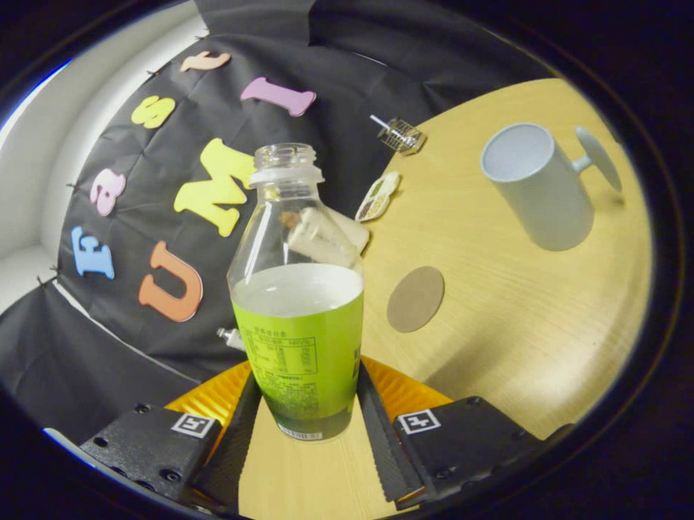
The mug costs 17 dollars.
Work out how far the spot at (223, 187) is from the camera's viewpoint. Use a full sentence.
Seen from the camera, the spot at (223, 187) lies at a depth of 67.2 centimeters.
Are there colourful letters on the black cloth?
Yes, there are.
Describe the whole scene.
A gripper with black and orange fingers holds a clear plastic container with a green label above a light wooden table. On the table are a pale cup, a flat brown disc and a few small items. Behind it, black fabric is decorated with large letters in several colours.
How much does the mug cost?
17 dollars
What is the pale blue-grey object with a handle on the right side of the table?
A mug
